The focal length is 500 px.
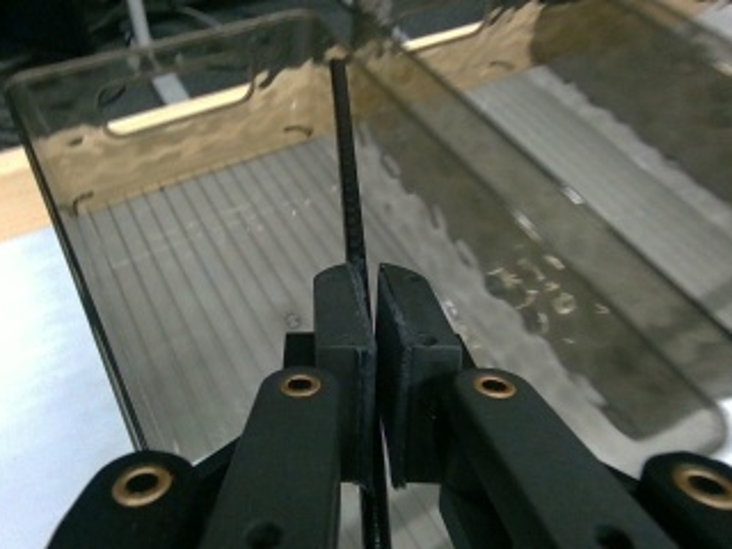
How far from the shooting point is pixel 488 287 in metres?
0.226

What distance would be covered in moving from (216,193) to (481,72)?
22.5 centimetres

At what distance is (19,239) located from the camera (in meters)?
0.245

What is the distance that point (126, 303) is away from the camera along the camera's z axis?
0.771 feet

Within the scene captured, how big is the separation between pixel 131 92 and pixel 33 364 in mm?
141

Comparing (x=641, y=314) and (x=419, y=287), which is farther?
(x=641, y=314)

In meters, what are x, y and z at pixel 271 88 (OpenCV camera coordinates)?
(-0.056, -0.108, 0.284)

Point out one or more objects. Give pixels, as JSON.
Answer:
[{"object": "thin black chopstick", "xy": [348, 172]}]

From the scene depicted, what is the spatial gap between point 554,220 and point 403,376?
161 millimetres

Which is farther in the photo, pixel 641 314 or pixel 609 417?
pixel 609 417

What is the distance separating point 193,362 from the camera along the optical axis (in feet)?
0.730

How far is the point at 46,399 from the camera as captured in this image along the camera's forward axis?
0.204 metres

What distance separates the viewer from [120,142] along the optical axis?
25.7 centimetres

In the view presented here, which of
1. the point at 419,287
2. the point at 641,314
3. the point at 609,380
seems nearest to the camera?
the point at 419,287

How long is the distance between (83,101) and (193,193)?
0.072m

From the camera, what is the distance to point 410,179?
0.245m

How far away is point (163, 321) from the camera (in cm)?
23.2

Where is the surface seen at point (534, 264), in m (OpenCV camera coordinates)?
(0.064, -0.004, 0.198)
